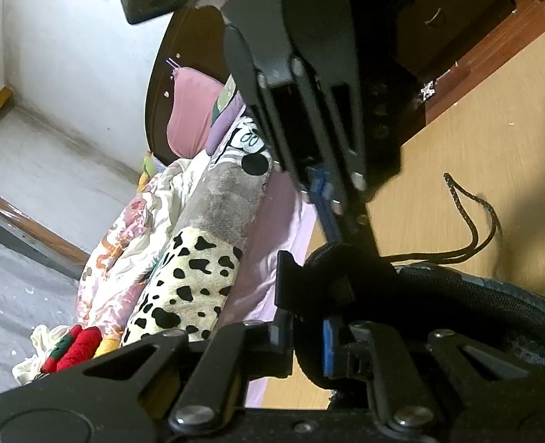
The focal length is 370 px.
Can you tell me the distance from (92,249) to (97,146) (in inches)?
32.35

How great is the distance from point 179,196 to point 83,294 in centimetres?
67.1

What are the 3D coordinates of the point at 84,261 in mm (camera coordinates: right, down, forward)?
(-1299, 270, 2310)

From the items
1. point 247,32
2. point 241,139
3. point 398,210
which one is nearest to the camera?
point 247,32

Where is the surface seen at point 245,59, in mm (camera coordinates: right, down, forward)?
(-15, -83, 180)

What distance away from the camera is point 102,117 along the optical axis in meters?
2.366

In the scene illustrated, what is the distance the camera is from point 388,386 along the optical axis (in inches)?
2.69

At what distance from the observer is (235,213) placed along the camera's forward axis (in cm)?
69.6

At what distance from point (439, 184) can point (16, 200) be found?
110.46 inches

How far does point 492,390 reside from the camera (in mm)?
58

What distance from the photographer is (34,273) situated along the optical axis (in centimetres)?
202.6

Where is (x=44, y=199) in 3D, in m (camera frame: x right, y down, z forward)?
(-1.690, -0.157, 2.365)

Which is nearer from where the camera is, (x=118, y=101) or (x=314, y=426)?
(x=314, y=426)

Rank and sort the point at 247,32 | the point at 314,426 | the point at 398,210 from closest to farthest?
the point at 314,426 → the point at 247,32 → the point at 398,210

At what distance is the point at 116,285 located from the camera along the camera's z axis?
1.383 meters

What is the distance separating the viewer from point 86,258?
2.319 m

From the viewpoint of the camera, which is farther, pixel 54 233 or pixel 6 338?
pixel 54 233

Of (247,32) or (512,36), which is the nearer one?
(247,32)

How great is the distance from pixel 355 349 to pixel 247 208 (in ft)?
2.038

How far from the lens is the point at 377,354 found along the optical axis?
85 millimetres

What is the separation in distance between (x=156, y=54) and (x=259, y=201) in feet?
5.089

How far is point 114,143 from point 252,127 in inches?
83.31

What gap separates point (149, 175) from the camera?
7.950ft
